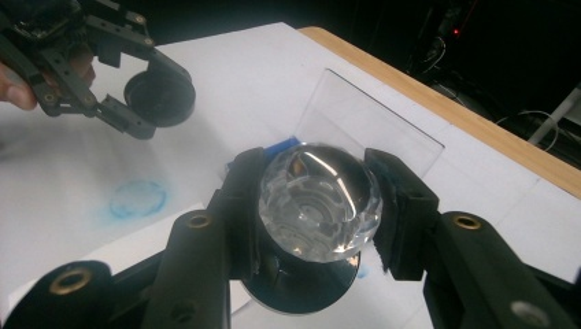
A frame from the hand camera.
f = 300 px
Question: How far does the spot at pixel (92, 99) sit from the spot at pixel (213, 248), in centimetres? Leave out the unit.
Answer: 20.4

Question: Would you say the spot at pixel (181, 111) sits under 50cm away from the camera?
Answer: Yes

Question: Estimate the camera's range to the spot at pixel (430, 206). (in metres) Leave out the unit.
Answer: 0.076

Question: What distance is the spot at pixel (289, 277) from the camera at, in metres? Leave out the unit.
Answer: 0.093

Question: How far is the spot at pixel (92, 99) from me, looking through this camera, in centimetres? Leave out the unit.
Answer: 21.0

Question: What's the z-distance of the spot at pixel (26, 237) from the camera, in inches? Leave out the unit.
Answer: 9.4

